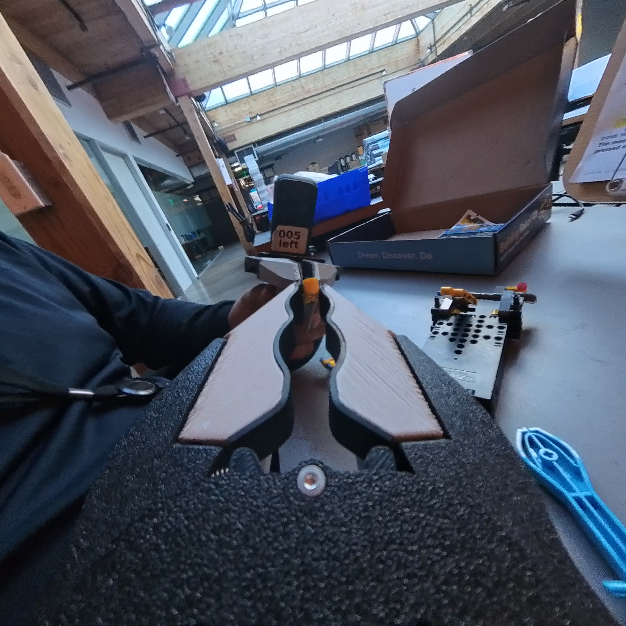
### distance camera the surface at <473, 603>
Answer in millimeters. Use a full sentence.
The estimated depth of the surface at <473, 603> from the camera is 38 millimeters.

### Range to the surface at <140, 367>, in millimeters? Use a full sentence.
The surface at <140, 367> is at a depth of 616 millimeters.

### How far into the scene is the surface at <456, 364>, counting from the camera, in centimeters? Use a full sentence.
From the viewpoint of this photo, the surface at <456, 364> is 20.4 centimeters away.

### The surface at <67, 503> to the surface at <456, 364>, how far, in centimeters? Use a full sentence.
distance from the surface at <67, 503> to the surface at <456, 364> is roughly 27.1 centimeters

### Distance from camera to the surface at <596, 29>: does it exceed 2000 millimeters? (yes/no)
yes

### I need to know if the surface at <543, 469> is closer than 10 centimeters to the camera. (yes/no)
no

